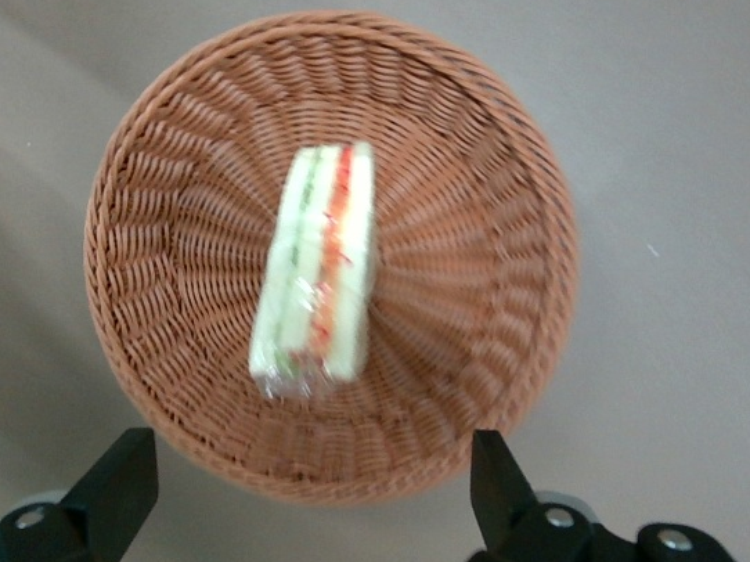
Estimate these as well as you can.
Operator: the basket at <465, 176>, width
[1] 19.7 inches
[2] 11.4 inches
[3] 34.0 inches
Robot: [2] 11.4 inches
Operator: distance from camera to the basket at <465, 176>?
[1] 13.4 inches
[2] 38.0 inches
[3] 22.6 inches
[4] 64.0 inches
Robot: [1] 13.4 inches
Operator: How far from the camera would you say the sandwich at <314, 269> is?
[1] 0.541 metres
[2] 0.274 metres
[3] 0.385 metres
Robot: [2] 0.274 metres
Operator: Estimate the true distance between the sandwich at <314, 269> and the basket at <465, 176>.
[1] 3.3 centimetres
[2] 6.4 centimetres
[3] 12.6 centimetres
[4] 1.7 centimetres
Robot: [3] 12.6 centimetres
